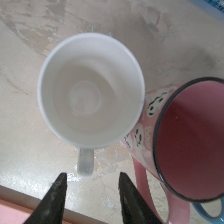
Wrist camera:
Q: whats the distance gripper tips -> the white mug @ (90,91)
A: About 4.9 in.
